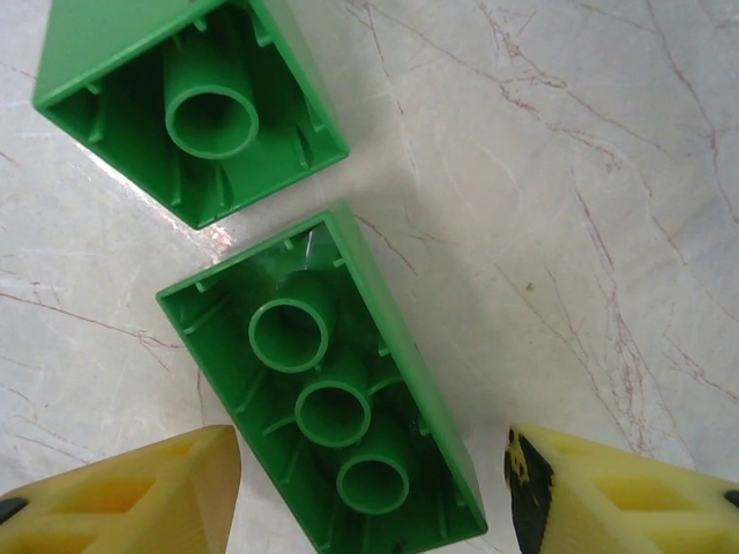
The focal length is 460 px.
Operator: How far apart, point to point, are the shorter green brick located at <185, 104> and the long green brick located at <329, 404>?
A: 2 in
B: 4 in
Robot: A
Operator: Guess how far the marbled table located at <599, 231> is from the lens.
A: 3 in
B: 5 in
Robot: A
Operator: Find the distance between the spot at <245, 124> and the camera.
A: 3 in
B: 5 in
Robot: A
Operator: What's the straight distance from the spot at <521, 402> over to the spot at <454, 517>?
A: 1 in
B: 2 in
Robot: A
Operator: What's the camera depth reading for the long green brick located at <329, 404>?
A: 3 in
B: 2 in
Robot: A
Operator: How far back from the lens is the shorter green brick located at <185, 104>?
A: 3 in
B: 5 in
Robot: A
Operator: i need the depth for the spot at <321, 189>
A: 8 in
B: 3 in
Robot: B
